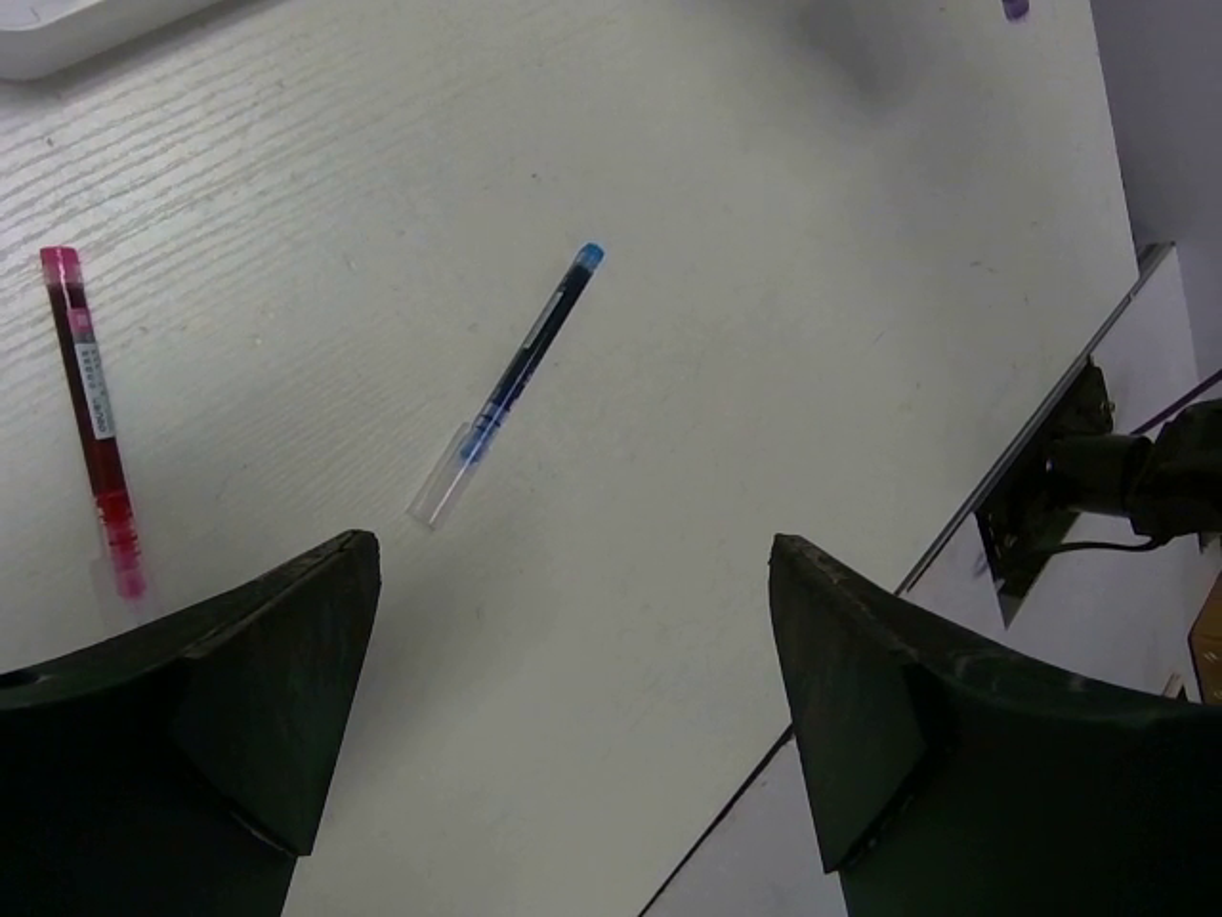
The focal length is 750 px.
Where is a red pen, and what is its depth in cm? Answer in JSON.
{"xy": [92, 411], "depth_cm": 23.1}
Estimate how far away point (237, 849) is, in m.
0.09
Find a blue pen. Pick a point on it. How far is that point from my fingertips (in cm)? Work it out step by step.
Where the fingertips would meet: at (569, 550), depth ≈ 14.9 cm
Blue pen: at (512, 381), depth ≈ 31.6 cm
Ahead = object depth − fingertip depth = 31.6 − 14.9 = 16.7 cm
Right of the fingertips ≈ -3.0 cm
Down from the fingertips ≈ -5.2 cm
Distance = √(ahead² + right² + down²) = √(16.7² + (-3.0)² + (-5.2)²) = 17.7 cm
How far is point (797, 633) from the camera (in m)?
0.13
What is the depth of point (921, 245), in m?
0.48
